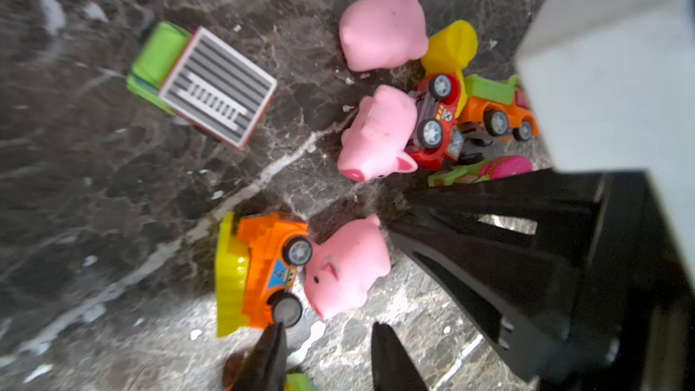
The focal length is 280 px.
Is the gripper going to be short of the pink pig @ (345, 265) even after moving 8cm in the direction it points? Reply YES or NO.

NO

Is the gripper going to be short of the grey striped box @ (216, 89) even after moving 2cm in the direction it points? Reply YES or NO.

YES

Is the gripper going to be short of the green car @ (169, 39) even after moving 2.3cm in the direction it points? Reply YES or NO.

YES

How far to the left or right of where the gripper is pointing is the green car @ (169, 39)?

left by 5.3cm

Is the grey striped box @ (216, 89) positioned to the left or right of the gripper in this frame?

left

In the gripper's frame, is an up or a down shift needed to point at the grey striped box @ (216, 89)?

up

